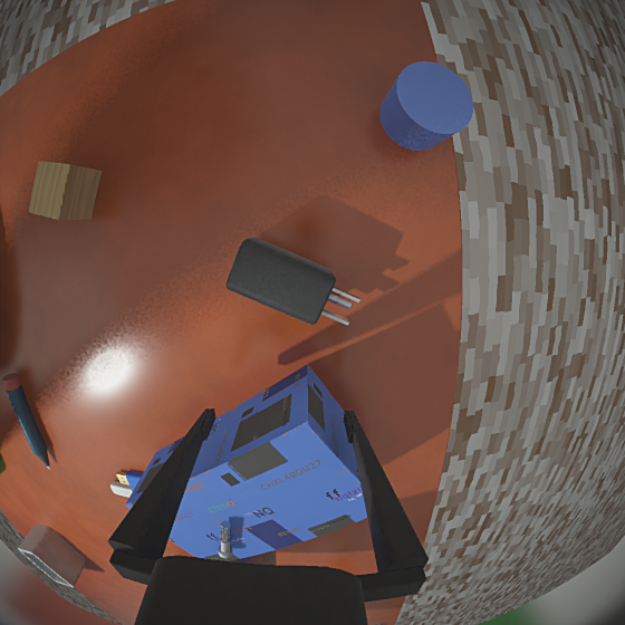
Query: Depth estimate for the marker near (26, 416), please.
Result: I'd say 183 millimeters.
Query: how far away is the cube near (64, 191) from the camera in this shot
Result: Around 120 millimeters.
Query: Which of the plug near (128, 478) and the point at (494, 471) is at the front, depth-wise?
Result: Going with the plug near (128, 478).
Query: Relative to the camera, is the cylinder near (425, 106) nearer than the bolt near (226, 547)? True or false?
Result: true
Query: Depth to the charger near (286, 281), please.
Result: Its depth is about 135 millimeters.
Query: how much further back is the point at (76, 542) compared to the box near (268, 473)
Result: Something like 132 millimeters.
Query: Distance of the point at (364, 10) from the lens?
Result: Maybe 122 millimeters.
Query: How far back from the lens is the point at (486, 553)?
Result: Somewhere near 1320 millimeters.
